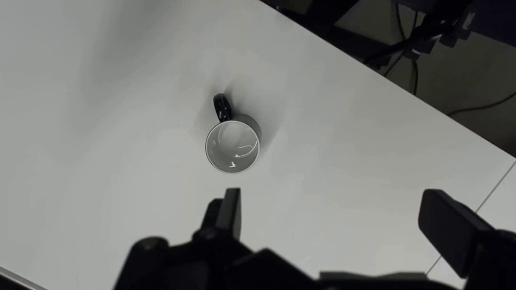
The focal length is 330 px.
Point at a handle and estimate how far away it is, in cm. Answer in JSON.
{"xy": [223, 107], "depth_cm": 49.1}
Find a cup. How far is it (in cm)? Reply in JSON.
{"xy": [233, 140], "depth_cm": 56.3}
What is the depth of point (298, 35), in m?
0.54
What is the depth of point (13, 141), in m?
0.60
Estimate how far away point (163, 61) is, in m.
0.56
